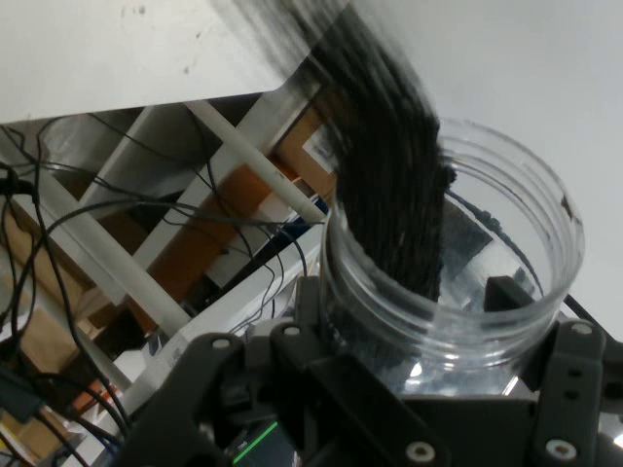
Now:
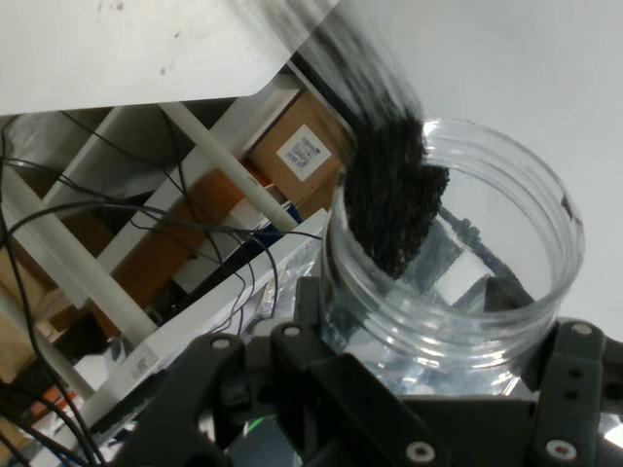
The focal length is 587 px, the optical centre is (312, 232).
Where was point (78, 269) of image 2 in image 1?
[114, 265]
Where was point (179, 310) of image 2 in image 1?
[210, 303]
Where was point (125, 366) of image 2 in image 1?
[161, 356]
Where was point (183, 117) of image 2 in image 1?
[209, 115]
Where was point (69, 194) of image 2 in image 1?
[104, 194]
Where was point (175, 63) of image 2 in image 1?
[198, 63]
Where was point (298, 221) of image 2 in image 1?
[325, 212]
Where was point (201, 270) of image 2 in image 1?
[233, 265]
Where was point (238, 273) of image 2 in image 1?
[267, 265]
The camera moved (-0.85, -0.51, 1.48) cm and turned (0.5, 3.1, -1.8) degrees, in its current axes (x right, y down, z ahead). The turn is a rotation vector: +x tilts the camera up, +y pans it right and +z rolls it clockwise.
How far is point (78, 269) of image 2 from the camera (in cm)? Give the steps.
In image 1: (114, 265)
Lens distortion: small
With the camera's turn undone = (114, 265) rotated by (-0.5, -3.1, 1.8) degrees = (77, 264)
Parallax in y = 264 - 269 = -5 px, too small to triangulate
Depth ≈ 80.7 cm
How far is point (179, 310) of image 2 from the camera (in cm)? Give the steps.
In image 1: (210, 303)
Lens distortion: small
With the camera's turn undone = (210, 303) rotated by (-0.5, -3.1, 1.8) degrees = (175, 305)
Parallax in y = 305 - 310 = -5 px, too small to triangulate
Depth ≈ 144.5 cm
